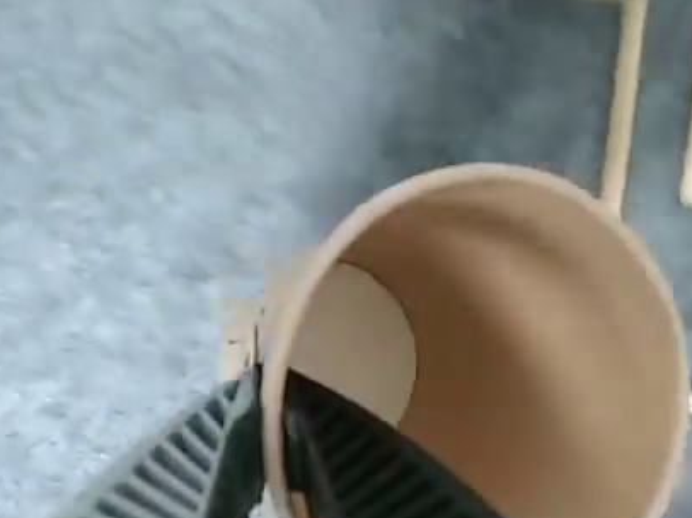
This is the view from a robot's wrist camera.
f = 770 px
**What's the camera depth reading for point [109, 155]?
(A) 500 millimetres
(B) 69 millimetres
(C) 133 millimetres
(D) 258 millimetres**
D

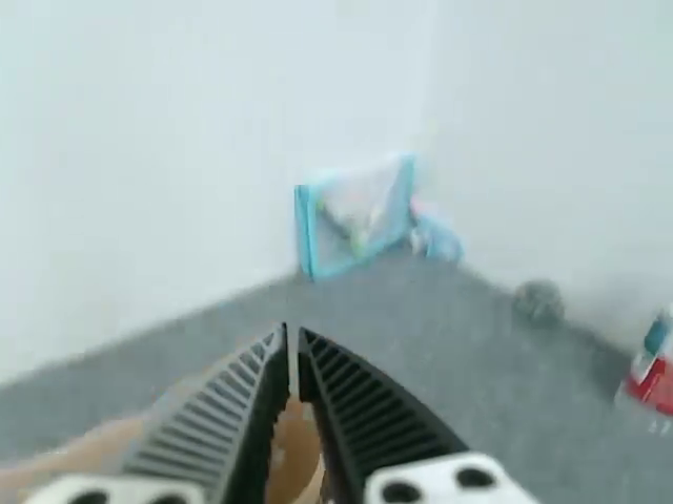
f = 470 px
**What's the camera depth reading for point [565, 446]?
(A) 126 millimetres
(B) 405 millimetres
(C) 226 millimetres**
B

